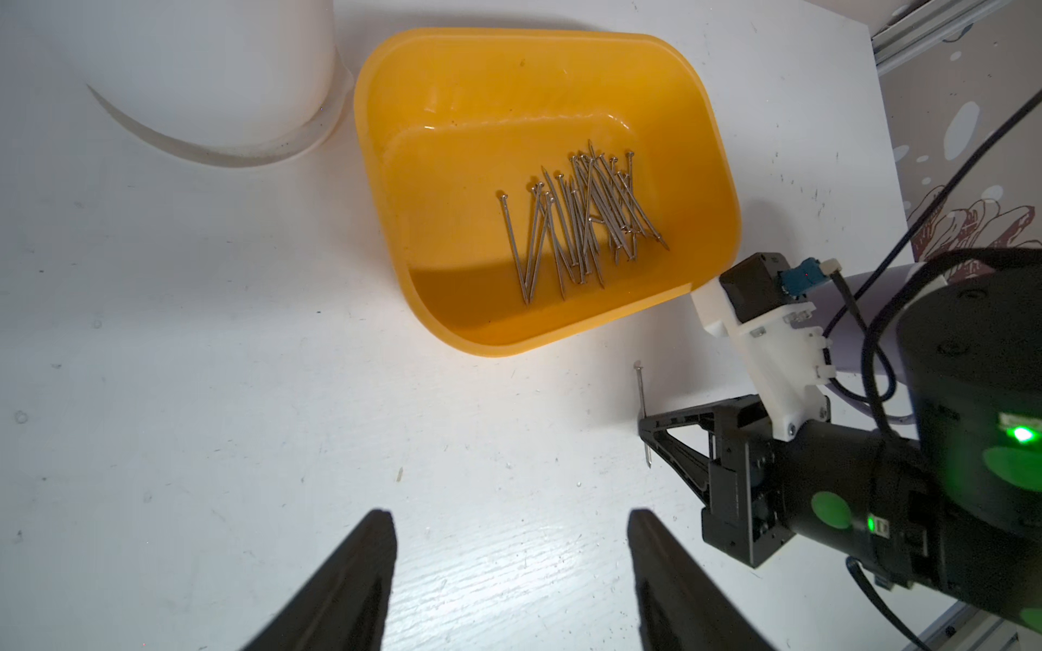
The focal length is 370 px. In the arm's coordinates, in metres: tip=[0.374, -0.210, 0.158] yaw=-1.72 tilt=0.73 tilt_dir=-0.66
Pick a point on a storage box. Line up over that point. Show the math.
Storage box: at (428, 113)
Spot straight below the gripper: (422, 441)
Error right in the image: about -0.005 m
Error up in the image: about 0.195 m
Image right, in the arm's axes = (cos(yaw), sin(yaw)) = (cos(-1.72), sin(-1.72)) = (-0.149, -0.989)
Image up, in the arm's axes = (-sin(yaw), cos(yaw)) = (0.989, -0.149)
Move = error right * image right + error up * image up = -0.005 * (-0.149, -0.989) + 0.195 * (0.989, -0.149) = (0.194, -0.024) m
Target = tip + move = (0.374, -0.210) + (0.194, -0.024) = (0.568, -0.234) m
Length of the move = sqrt(0.194^2 + (-0.024)^2) = 0.195 m
Lined up before the move (within 0.02 m)? 0.195 >= 0.02, so no
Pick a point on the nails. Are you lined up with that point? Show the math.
Nails: at (581, 224)
Spot straight below the gripper: (422, 441)
Error right in the image: about 0.115 m
Error up in the image: about 0.146 m
Image right, in the arm's axes = (cos(yaw), sin(yaw)) = (cos(-1.72), sin(-1.72)) = (-0.149, -0.989)
Image up, in the arm's axes = (-sin(yaw), cos(yaw)) = (0.989, -0.149)
Move = error right * image right + error up * image up = 0.115 * (-0.149, -0.989) + 0.146 * (0.989, -0.149) = (0.127, -0.135) m
Target = tip + move = (0.374, -0.210) + (0.127, -0.135) = (0.501, -0.345) m
Length of the move = sqrt(0.127^2 + (-0.135)^2) = 0.185 m
Lined up (within 0.02 m)? 0.185 >= 0.02, so no
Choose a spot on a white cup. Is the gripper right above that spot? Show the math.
White cup: at (213, 68)
Spot straight below the gripper: (422, 441)
Error right in the image: about -0.093 m
Error up in the image: about 0.138 m
Image right, in the arm's axes = (cos(yaw), sin(yaw)) = (cos(-1.72), sin(-1.72)) = (-0.149, -0.989)
Image up, in the arm's axes = (-sin(yaw), cos(yaw)) = (0.989, -0.149)
Move = error right * image right + error up * image up = -0.093 * (-0.149, -0.989) + 0.138 * (0.989, -0.149) = (0.150, 0.071) m
Target = tip + move = (0.374, -0.210) + (0.150, 0.071) = (0.524, -0.139) m
Length of the move = sqrt(0.150^2 + 0.071^2) = 0.166 m
Lined up (within 0.02 m)? 0.166 >= 0.02, so no
